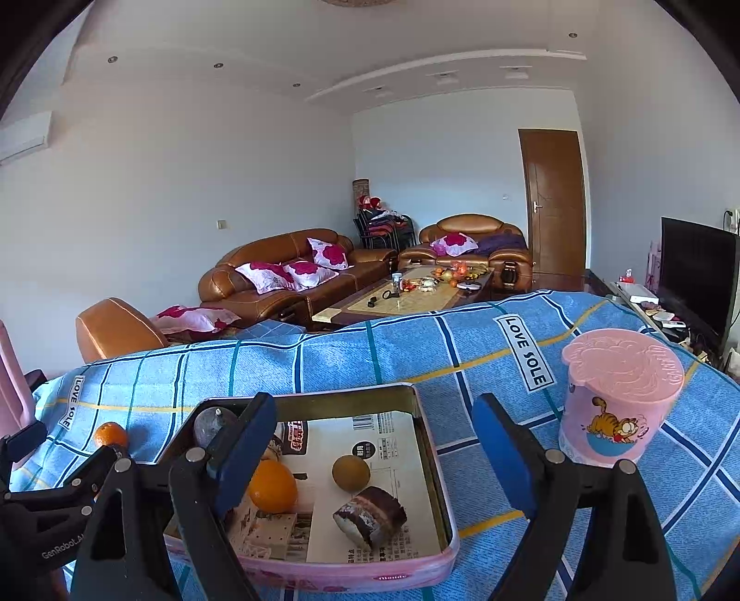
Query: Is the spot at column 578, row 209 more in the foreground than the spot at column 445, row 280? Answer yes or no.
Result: no
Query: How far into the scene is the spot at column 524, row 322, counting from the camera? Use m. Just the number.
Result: 0.29
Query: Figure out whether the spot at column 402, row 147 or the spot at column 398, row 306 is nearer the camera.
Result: spot at column 398, row 306
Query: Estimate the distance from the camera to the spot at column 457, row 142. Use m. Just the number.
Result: 3.45
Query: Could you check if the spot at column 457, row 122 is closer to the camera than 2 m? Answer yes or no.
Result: no
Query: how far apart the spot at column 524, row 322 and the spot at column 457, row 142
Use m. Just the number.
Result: 4.21
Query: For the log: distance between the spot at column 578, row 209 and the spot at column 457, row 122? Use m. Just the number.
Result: 2.17
